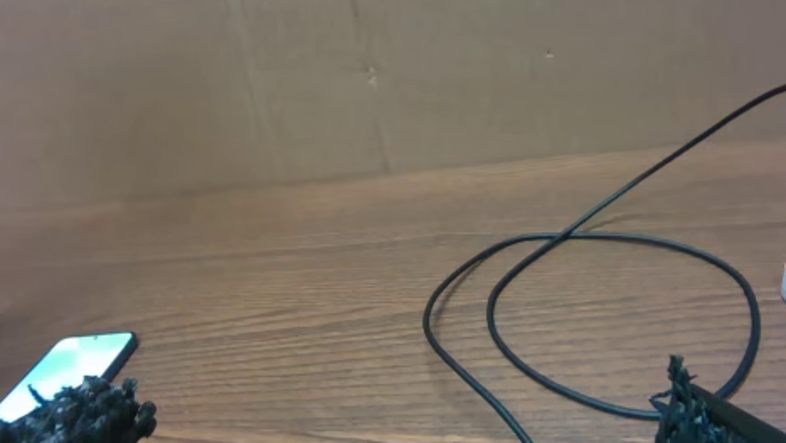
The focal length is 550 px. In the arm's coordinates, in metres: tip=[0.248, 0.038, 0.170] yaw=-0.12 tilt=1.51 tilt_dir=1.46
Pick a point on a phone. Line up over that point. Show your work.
Phone: at (86, 356)
Going straight down, the gripper lands: below the picture
Offset right in the picture ≈ -0.286 m
Offset up in the picture ≈ 0.256 m
Picture right, in the arm's axes = (cos(yaw), sin(yaw)) = (cos(-0.12), sin(-0.12)) = (0.993, -0.120)
Picture up, in the arm's axes = (-sin(yaw), cos(yaw)) = (0.120, 0.993)
Move = offset right · picture right + offset up · picture up = -0.286 · (0.993, -0.120) + 0.256 · (0.120, 0.993) = (-0.253, 0.289) m
Target = tip + move = (0.248, 0.038) + (-0.253, 0.289) = (-0.005, 0.327) m
Distance to move = √((-0.253)² + 0.289²) = 0.384 m
Already lined up (within 0.02 m)? 0.384 ≥ 0.02, so no
